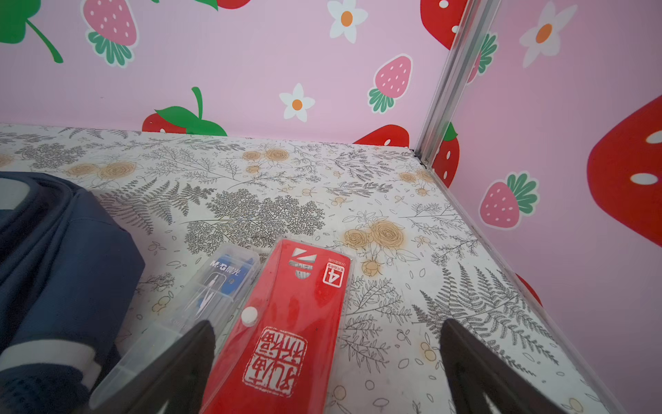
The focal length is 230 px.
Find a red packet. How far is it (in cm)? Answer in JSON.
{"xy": [272, 368], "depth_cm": 15.9}
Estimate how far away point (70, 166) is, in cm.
30.8
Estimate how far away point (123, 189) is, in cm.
28.7
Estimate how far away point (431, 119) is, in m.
0.460
